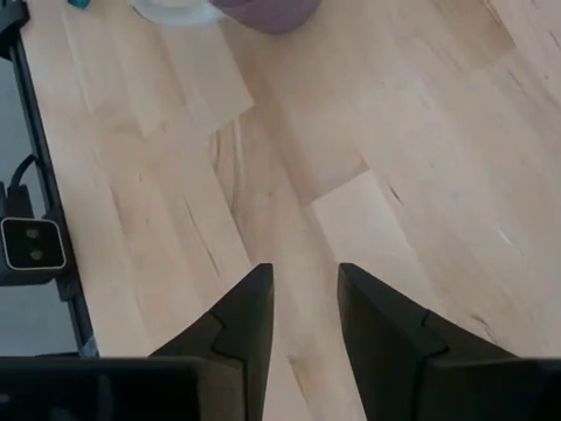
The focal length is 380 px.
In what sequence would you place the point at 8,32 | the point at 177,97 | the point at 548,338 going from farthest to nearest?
the point at 8,32 > the point at 177,97 > the point at 548,338

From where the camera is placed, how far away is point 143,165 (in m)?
0.29

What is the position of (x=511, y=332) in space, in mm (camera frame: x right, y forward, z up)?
(110, 180, -58)

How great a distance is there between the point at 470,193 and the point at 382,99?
0.234 ft

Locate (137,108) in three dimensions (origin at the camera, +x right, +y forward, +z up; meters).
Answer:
(-0.113, 0.299, 0.081)

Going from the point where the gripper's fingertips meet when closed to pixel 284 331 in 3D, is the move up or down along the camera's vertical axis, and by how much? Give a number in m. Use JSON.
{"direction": "down", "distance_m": 0.053}

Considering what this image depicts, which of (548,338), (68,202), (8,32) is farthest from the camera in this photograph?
(8,32)

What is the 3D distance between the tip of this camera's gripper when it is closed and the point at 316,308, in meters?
0.12

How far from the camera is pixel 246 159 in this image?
0.25m

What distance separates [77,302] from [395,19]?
0.995ft

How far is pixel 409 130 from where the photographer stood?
0.693 feet

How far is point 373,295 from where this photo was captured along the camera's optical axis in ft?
0.28

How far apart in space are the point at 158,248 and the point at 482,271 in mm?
206

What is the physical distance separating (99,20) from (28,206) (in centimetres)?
17.3

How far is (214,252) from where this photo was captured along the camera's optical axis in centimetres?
25.3

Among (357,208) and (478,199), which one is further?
(357,208)

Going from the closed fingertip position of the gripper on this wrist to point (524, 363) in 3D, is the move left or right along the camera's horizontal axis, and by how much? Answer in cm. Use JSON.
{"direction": "right", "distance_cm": 1.7}

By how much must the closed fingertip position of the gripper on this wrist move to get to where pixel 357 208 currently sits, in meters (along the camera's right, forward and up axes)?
(0.034, 0.109, 0.020)

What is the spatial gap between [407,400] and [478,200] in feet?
0.51

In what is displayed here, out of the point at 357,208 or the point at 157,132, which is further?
the point at 157,132

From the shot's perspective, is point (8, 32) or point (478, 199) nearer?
point (478, 199)

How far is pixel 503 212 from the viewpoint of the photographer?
188mm

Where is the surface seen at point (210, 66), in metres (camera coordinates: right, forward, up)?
(-0.050, 0.274, 0.104)

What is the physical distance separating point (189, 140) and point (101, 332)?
0.16m

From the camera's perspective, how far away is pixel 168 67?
291 millimetres

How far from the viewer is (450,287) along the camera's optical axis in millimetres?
193

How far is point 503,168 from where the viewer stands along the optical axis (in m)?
0.19
